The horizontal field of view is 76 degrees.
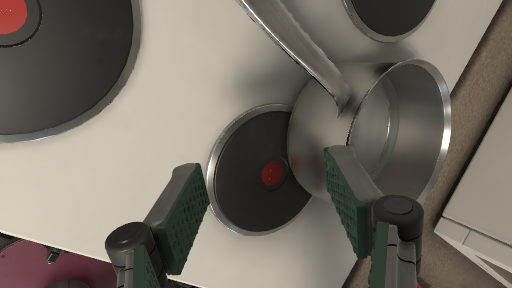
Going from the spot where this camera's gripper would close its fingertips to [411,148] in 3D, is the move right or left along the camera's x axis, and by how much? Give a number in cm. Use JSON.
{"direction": "right", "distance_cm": 19.5}

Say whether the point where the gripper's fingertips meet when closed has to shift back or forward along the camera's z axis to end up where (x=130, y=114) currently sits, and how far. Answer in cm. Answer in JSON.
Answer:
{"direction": "forward", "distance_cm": 13.5}

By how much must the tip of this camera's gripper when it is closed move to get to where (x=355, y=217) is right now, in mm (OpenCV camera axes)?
(31, 6, -41)

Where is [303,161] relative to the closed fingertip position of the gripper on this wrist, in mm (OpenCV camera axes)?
(47, -1, 192)

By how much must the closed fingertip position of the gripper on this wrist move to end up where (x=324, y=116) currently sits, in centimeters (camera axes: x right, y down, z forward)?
(6.3, -4.7, 16.5)

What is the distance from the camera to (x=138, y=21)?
0.896 ft

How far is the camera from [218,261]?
1.238 ft

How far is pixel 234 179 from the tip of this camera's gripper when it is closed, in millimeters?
198

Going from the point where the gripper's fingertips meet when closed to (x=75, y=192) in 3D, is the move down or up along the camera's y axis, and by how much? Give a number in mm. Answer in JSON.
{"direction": "down", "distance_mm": 22}

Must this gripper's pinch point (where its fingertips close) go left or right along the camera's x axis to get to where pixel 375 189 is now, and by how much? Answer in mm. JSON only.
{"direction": "right", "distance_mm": 40}

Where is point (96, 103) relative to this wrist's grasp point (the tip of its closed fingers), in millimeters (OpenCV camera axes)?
(-134, -53, 112)

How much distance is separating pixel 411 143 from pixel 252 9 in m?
0.303

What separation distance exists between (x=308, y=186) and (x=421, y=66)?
0.561 feet

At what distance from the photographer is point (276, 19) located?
8.82 inches

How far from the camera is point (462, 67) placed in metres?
0.524

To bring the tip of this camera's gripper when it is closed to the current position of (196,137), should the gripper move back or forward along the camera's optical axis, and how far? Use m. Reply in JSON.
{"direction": "forward", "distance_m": 0.171}

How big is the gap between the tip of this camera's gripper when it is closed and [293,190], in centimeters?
24.7

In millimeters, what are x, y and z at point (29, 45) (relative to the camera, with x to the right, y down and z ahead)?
(-164, -71, 238)

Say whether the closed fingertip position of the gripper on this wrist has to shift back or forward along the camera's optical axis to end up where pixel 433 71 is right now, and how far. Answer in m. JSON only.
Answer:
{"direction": "forward", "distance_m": 0.187}
